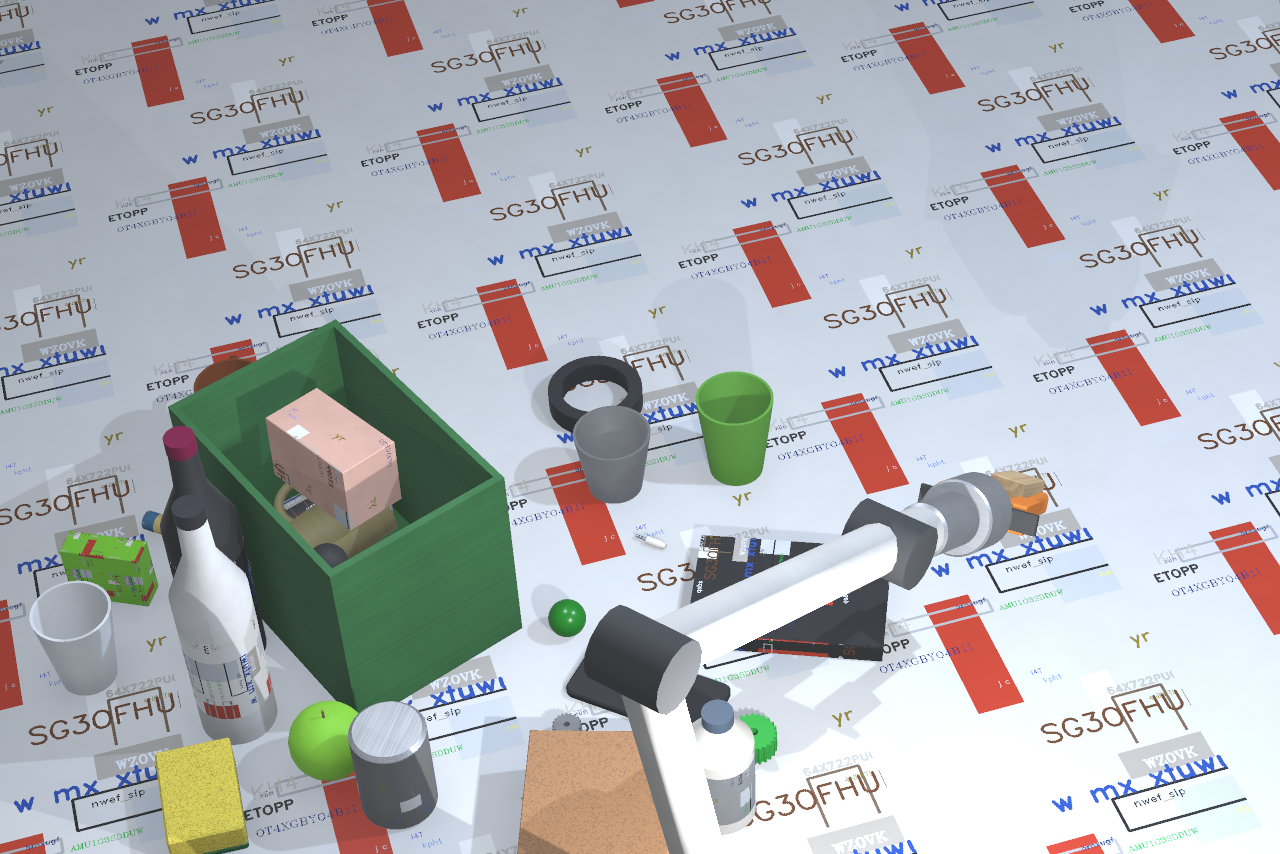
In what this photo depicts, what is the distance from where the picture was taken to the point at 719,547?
2.624 meters

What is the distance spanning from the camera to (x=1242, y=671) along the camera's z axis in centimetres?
250.1

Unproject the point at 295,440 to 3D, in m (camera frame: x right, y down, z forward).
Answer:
(-0.341, 0.013, 2.497)

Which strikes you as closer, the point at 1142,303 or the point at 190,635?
the point at 190,635

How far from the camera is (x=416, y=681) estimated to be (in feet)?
8.273

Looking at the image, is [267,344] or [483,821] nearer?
[483,821]

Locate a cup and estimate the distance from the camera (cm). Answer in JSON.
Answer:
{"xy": [613, 451], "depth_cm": 273.1}

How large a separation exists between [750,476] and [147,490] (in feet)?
2.155

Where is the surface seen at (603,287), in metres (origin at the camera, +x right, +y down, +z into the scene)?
(-0.043, -0.163, 2.956)

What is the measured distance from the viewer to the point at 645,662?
1780 mm

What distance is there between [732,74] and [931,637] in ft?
3.196

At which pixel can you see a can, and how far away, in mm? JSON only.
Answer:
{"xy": [393, 765], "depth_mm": 2337}

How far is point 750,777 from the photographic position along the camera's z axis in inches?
92.63

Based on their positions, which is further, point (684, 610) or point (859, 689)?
point (859, 689)

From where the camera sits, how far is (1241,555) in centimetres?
261.0

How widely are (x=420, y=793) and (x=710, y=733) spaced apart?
0.287 meters

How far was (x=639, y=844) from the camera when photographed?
7.585 feet

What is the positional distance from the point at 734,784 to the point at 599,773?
130 mm

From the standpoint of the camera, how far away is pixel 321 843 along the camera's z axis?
2.403 meters
